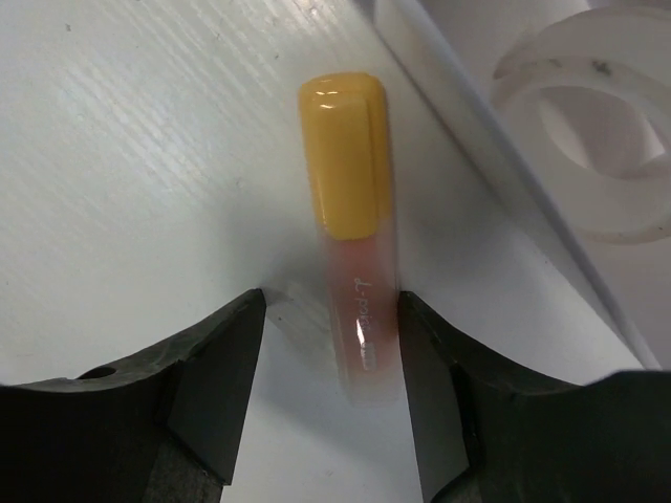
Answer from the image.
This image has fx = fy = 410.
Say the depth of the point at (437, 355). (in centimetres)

roughly 8.7cm

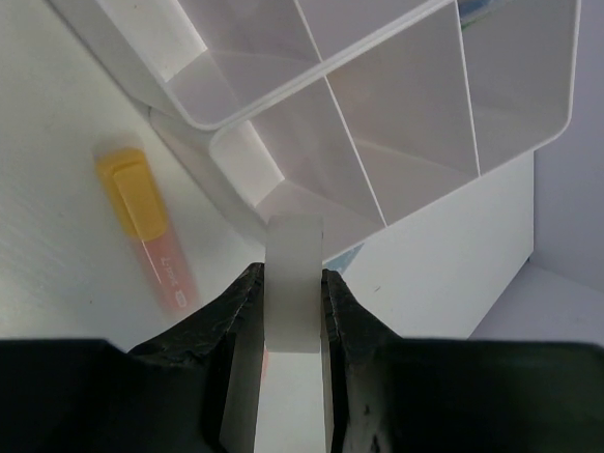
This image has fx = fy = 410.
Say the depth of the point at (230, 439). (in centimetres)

roughly 8.6cm

